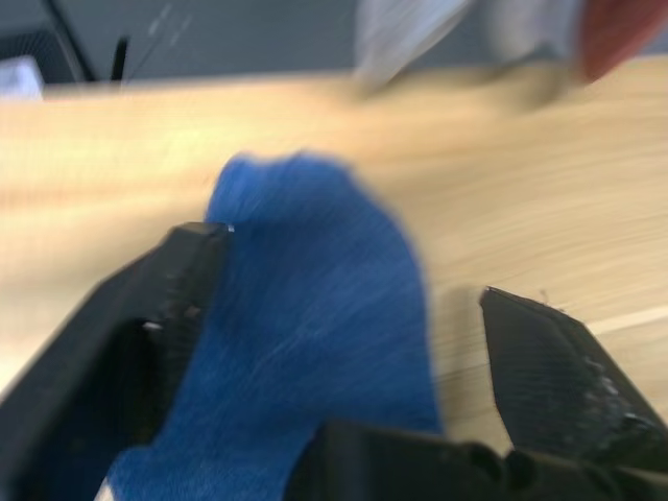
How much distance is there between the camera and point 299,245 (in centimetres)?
11.3

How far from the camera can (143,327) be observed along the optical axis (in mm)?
62

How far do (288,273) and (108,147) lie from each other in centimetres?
6.9

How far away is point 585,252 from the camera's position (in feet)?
0.418

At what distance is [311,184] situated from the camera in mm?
119

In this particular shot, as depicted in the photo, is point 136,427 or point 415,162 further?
point 415,162

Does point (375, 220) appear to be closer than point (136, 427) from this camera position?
No

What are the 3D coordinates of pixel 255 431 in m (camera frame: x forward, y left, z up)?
(0.092, 0.018, -0.041)

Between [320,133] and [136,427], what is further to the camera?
[320,133]

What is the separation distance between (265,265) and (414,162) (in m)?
0.057

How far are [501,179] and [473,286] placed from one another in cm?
3.9

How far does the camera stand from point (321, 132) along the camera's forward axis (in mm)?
126

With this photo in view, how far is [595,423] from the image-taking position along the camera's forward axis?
2.60 inches

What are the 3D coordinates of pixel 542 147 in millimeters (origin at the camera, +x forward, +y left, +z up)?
(136, -70, 34)

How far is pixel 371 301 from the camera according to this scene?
0.110 metres

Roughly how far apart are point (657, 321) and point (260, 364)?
0.391 ft

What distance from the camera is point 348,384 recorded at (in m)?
0.100

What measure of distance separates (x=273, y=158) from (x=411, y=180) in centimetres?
4.2

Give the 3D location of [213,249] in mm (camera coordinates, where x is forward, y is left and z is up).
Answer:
(83, 24, 0)

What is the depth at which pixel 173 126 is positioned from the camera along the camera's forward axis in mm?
125
